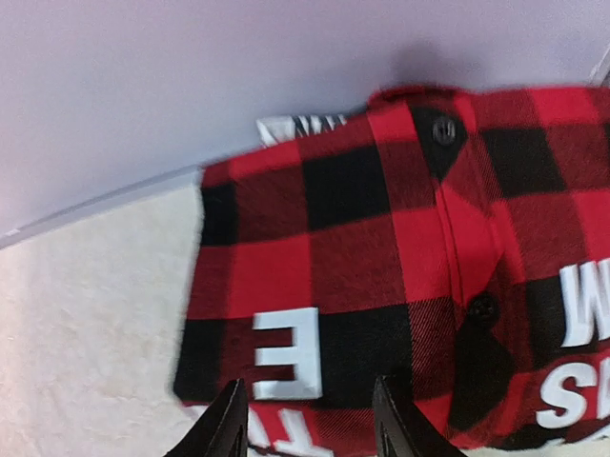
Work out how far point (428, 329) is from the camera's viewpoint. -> 0.120 meters
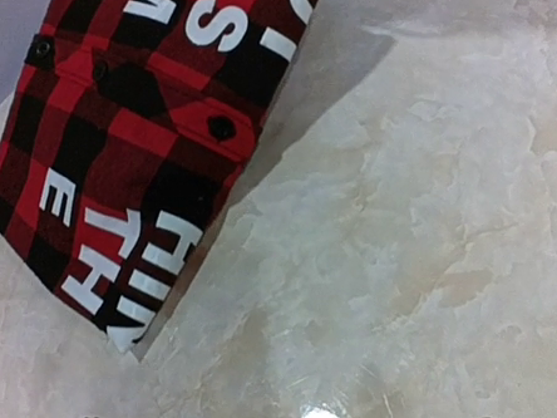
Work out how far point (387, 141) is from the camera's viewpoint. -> 0.238 meters
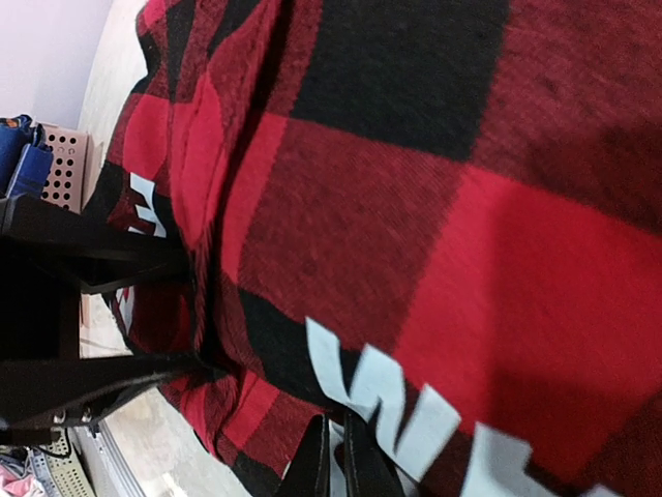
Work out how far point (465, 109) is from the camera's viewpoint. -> 0.049 meters
